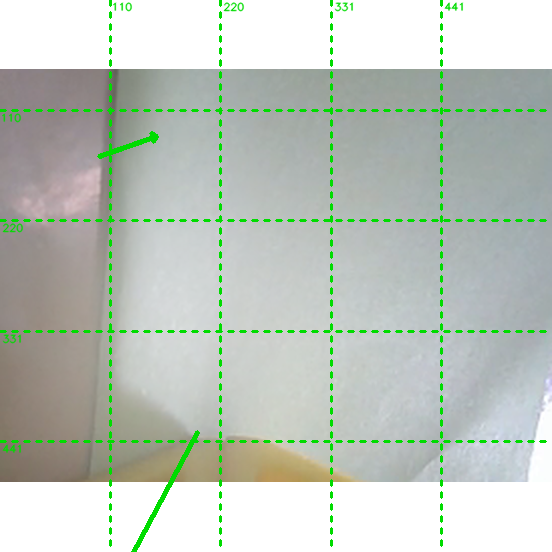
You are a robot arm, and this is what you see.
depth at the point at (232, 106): 7.6 centimetres
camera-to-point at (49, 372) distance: 7.3 centimetres
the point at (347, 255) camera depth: 9.7 centimetres
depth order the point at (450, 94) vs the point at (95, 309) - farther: the point at (450, 94)
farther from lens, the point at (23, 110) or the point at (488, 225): the point at (488, 225)
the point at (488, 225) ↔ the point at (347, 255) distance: 3.1 centimetres
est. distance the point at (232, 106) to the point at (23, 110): 2.2 centimetres
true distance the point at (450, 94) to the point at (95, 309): 5.3 centimetres
